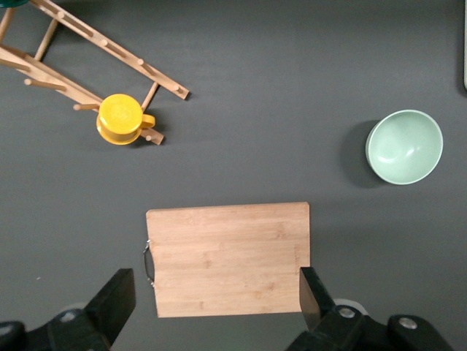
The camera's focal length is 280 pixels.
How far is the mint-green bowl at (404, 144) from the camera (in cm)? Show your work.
Real size ≈ 12.9 cm
Edge pixels: (386, 118), (424, 176)
Apparent size = sqrt((424 - 386)^2 + (176 - 118)^2) = 69 px
Depth = focal length * real size / apparent size = 280 * 12.9 / 69 = 52.3 cm
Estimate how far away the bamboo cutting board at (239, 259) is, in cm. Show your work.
Real size ≈ 32.6 cm
Edge pixels: (154, 264), (310, 256)
Apparent size = sqrt((310 - 154)^2 + (264 - 256)^2) = 156 px
Depth = focal length * real size / apparent size = 280 * 32.6 / 156 = 58.5 cm
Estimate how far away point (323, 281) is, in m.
0.61
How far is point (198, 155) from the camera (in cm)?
56.8
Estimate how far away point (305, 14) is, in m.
0.53
